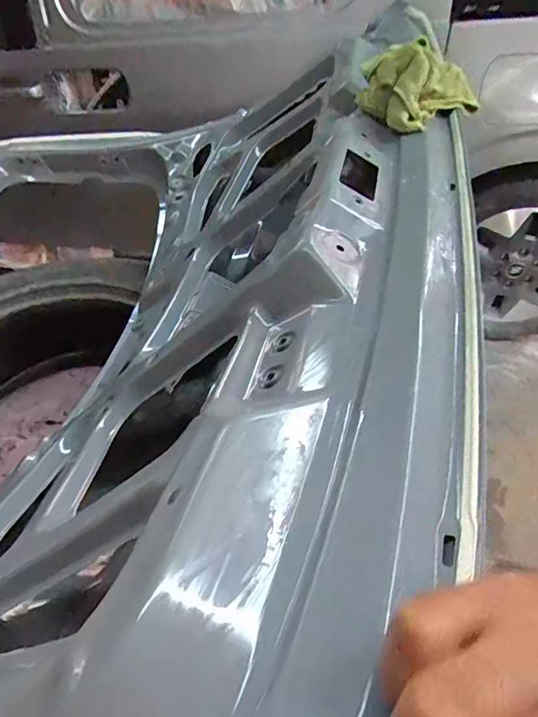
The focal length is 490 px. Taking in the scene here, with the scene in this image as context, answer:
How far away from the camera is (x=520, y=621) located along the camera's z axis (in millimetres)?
146

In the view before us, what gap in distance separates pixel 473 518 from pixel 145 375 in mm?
373

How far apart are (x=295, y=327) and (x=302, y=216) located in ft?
0.41

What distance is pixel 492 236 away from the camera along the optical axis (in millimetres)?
1853

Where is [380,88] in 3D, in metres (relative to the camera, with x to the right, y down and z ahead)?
(0.140, -0.341, 0.623)

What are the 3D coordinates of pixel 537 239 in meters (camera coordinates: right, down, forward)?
(0.992, -0.438, 1.826)

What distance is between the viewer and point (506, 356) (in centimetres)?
216.7

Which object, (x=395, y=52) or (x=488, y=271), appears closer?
(x=395, y=52)

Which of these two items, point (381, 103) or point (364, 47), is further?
point (364, 47)

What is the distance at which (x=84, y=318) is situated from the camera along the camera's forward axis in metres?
1.03

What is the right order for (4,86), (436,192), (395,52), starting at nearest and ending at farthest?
(436,192) < (395,52) < (4,86)

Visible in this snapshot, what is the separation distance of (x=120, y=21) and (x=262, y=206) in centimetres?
155.6

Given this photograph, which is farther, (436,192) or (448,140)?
(448,140)

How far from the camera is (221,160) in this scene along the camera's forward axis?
98.5 cm

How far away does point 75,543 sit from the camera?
0.32 metres

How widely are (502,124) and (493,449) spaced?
1.00 m

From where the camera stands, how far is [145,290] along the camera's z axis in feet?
2.75

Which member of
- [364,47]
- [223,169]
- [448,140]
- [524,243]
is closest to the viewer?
[448,140]

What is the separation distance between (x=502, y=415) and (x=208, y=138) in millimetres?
1360

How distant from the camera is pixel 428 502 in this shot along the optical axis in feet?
0.81

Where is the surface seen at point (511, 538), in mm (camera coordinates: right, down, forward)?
(708, 526, 1443)

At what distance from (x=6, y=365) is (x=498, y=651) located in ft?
3.67

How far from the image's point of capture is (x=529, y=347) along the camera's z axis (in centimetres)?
212.1
